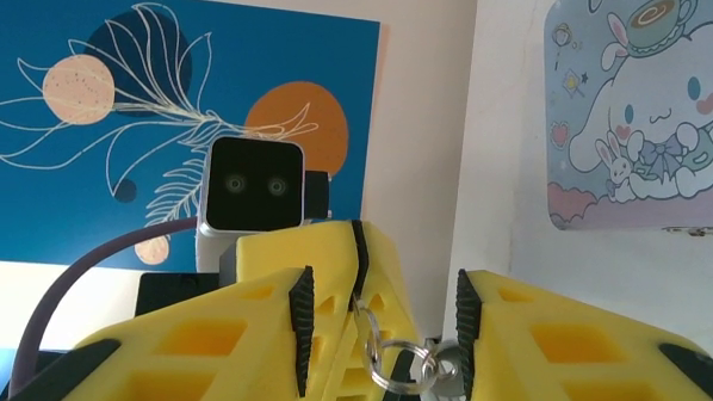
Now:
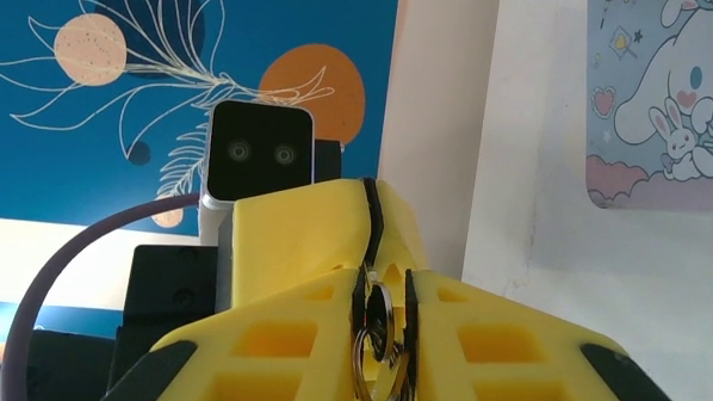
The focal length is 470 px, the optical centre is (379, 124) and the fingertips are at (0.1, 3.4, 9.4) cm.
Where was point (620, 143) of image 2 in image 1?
[574, 171]
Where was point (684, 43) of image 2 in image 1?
[619, 84]
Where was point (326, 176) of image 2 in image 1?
[315, 207]
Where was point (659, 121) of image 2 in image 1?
[604, 151]
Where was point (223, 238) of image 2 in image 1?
[224, 266]
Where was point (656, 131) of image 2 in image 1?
[601, 160]
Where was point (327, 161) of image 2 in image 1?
[316, 191]
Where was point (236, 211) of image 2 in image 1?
[239, 247]
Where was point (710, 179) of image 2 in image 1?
[642, 200]
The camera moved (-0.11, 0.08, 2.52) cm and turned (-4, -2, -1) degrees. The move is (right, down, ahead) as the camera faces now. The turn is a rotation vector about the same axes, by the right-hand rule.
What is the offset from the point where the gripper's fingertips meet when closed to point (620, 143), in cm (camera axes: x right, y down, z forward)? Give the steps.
Match in image 1: (574, 171)
Lens distortion: small
With the camera's turn undone = (574, 171) rotated by (4, 2, 1) degrees = (592, 142)
Shift in x = 592 - 620 = -28 px
Pixels from centre = 592 - 379 = 213 px
Depth = (focal length * move right - pixels from centre * move ahead) / shift = (470 * (-0.11) - 213 * 2.52) / (-28) = (-51.7 - 536.76) / (-28) = -588.46 / (-28) = 21.0 cm
Right of the camera = (x - centre x) * depth / focal length = (620 - 379) * 21.0 / 470 = 10.8 cm
Down from the camera = (y - centre y) * depth / focal length = (143 - 124) * 21.0 / 470 = 0.8 cm
Offset = (right, down, depth) - fingertips = (10.8, 0.8, 21.0) - (0.1, 3.4, 9.4) = (10.7, -2.6, 11.6) cm
If I closed now, would that point be between the fingertips? no
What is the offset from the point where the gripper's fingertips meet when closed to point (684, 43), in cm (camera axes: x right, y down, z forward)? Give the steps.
Match in image 1: (619, 84)
Lens distortion: small
With the camera's turn undone = (619, 84) rotated by (4, 2, 1) degrees = (643, 54)
Shift in x = 643 - 684 = -41 px
Pixels from centre = 643 - 379 = 264 px
Depth = (focal length * move right - pixels from centre * move ahead) / shift = (470 * (-0.11) - 264 * 2.52) / (-41) = (-51.7 - 665.28) / (-41) = -716.98 / (-41) = 17.5 cm
Right of the camera = (x - centre x) * depth / focal length = (684 - 379) * 17.5 / 470 = 11.4 cm
Down from the camera = (y - centre y) * depth / focal length = (43 - 124) * 17.5 / 470 = -3.0 cm
Offset = (right, down, depth) - fingertips = (11.4, -3.0, 17.5) - (0.1, 3.4, 9.4) = (11.3, -6.4, 8.1) cm
If I closed now, would that point be between the fingertips? no
